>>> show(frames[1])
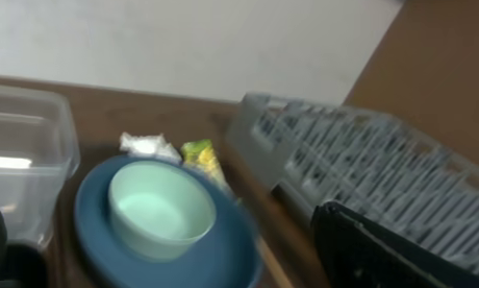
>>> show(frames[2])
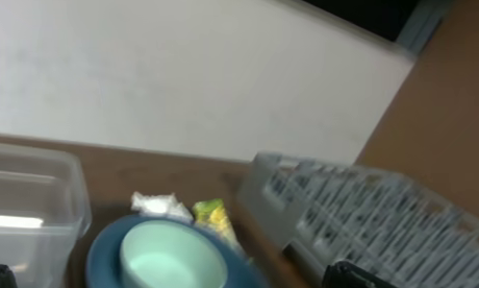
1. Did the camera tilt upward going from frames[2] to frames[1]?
no
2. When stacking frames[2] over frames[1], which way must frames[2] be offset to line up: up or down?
up
